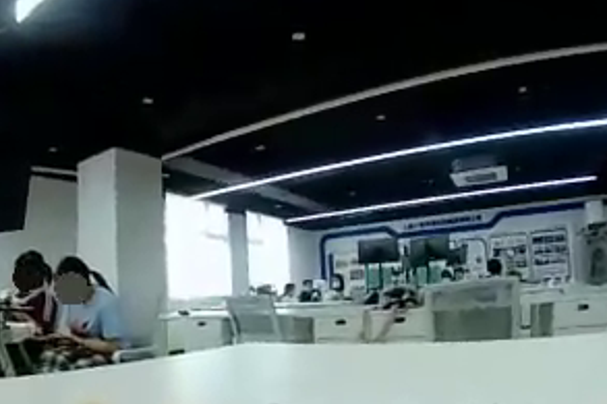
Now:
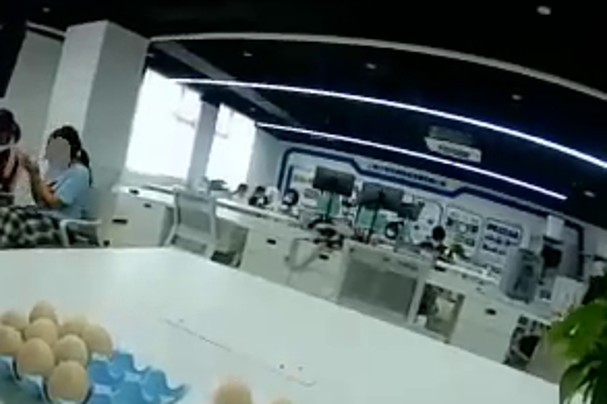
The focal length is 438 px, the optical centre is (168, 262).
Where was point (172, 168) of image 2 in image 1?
[216, 289]
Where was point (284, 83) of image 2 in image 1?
[302, 168]
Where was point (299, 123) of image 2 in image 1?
[326, 207]
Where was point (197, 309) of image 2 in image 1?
[316, 386]
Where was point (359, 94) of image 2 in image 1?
[377, 153]
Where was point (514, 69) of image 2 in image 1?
[512, 63]
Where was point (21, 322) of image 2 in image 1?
out of view
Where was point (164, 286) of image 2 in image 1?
[260, 374]
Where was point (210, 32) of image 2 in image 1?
[218, 134]
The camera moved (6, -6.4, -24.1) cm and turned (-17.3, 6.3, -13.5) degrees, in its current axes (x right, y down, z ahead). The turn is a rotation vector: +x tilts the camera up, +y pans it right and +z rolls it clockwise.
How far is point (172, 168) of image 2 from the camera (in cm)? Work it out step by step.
In image 1: (216, 289)
Lens distortion: small
With the camera's turn undone = (216, 289) rotated by (17.3, -6.3, 13.5) degrees = (176, 161)
Shift in y = 161 - 168 = -7 px, too small to triangulate
Depth by eye ≈ 588.9 cm
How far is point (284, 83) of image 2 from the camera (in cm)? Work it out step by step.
In image 1: (302, 168)
Lens distortion: too large to triangulate
Depth by eye ≈ 516.5 cm
